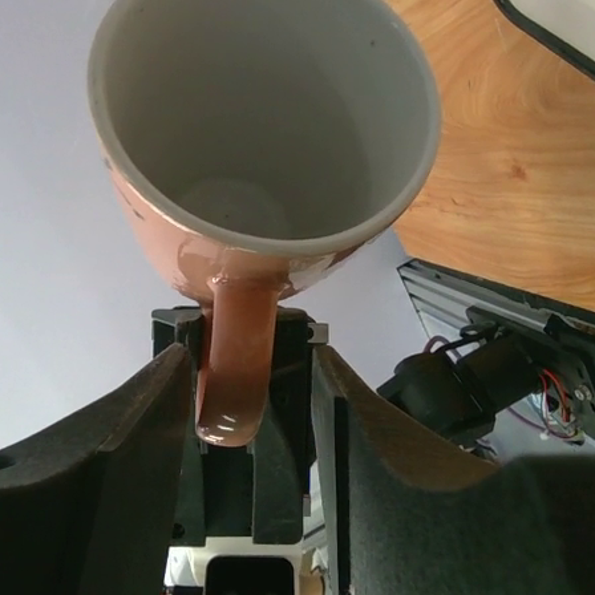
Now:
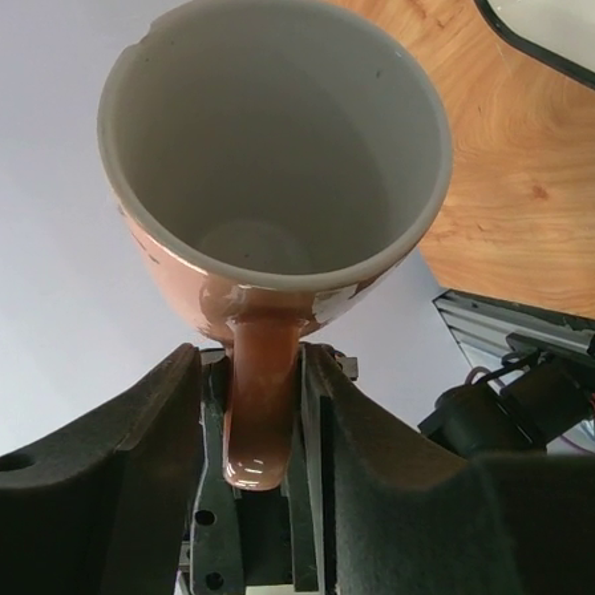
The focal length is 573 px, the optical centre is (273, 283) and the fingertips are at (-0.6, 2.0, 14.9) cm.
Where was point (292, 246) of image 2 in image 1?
[273, 209]
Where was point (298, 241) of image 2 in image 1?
[278, 204]
